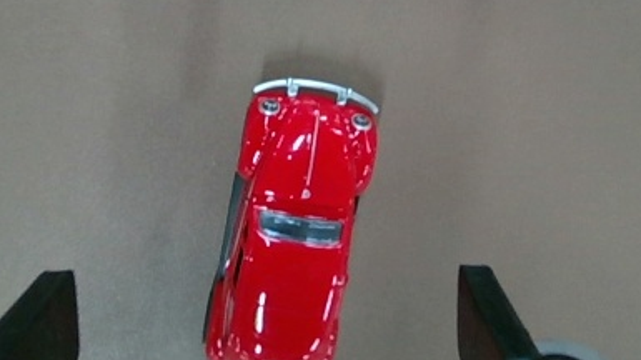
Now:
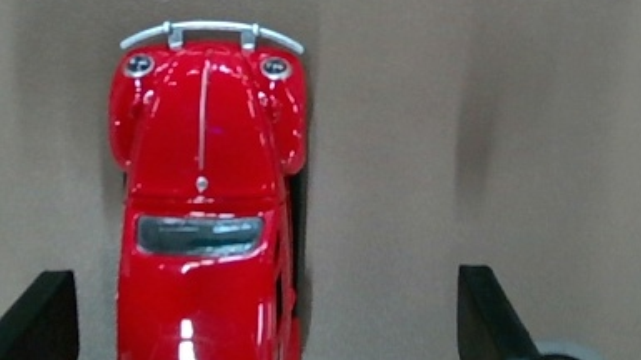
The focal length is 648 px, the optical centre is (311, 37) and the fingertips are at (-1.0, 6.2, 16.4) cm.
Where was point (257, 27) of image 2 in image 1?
[350, 91]
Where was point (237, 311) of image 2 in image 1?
[317, 284]
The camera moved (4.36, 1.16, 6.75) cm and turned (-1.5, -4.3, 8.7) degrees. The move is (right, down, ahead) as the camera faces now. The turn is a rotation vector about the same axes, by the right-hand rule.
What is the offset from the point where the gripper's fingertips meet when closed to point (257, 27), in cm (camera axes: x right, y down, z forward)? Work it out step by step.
In image 1: (350, 91)
Lens distortion: small
With the camera's turn undone = (350, 91) rotated by (1.5, 4.3, -8.7) degrees = (405, 64)
Shift in x = 405 - 257 = 148 px
Pixels from centre = 405 - 311 = 94 px
Depth = (focal length · move right - pixels from centre · move ahead) / shift = (648 · 4.36 - 94 · 6.75) / 148 = (2825.28 - 634.5) / 148 = 2190.78 / 148 = 14.8 cm
Right of the camera = (x - centre x) · depth / focal length = (257 - 311) · 14.8 / 648 = -1.2 cm
Down from the camera = (y - centre y) · depth / focal length = (27 - 37) · 14.8 / 648 = -0.2 cm
Offset = (right, down, depth) - fingertips = (-1.2, -0.2, 14.8) - (-1.0, 6.2, 16.4) = (-0.2, -6.4, -1.6) cm
Between the fingers? no
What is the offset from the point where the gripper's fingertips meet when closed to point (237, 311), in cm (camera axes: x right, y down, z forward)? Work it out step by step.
In image 1: (317, 284)
Lens distortion: small
With the camera's turn undone = (317, 284) rotated by (1.5, 4.3, -8.7) degrees = (401, 259)
Shift in x = 401 - 237 = 164 px
Pixels from centre = 401 - 311 = 90 px
Depth = (focal length · move right - pixels from centre · move ahead) / shift = (648 · 4.36 - 90 · 6.75) / 164 = (2825.28 - 607.5) / 164 = 2217.78 / 164 = 13.5 cm
Right of the camera = (x - centre x) · depth / focal length = (237 - 311) · 13.5 / 648 = -1.5 cm
Down from the camera = (y - centre y) · depth / focal length = (311 - 37) · 13.5 / 648 = 5.7 cm
Offset = (right, down, depth) - fingertips = (-1.5, 5.7, 13.5) - (-1.0, 6.2, 16.4) = (-0.5, -0.5, -2.9) cm
Between the fingers? maybe
